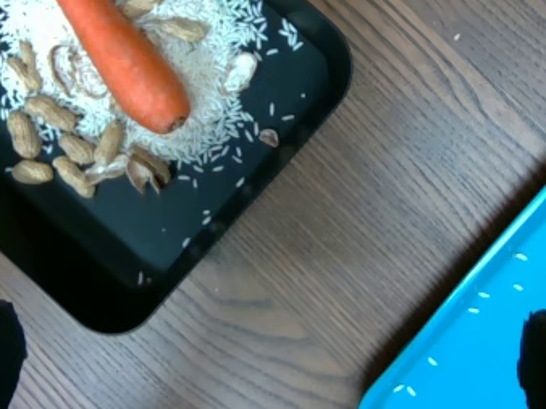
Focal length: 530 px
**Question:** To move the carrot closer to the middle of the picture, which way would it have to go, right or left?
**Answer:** right

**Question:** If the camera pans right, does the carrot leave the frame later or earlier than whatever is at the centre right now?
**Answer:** earlier

